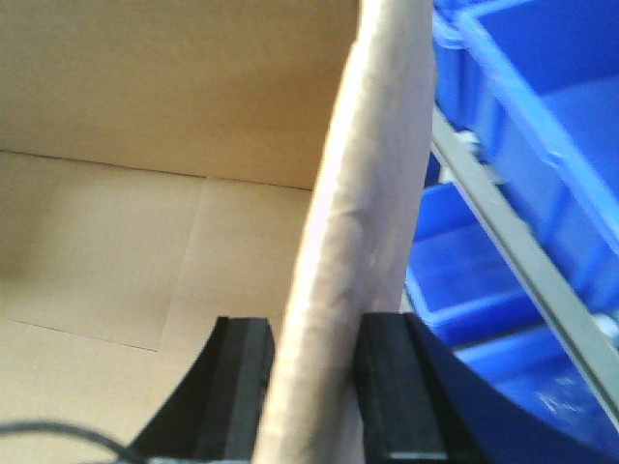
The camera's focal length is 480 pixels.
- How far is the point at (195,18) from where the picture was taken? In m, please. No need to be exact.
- 0.17 m
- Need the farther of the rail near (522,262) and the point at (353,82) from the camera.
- the rail near (522,262)
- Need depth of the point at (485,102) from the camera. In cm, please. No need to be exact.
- 59 cm
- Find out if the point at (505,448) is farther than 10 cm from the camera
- no
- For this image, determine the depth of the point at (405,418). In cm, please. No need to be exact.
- 8 cm
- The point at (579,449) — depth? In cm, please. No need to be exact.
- 6 cm
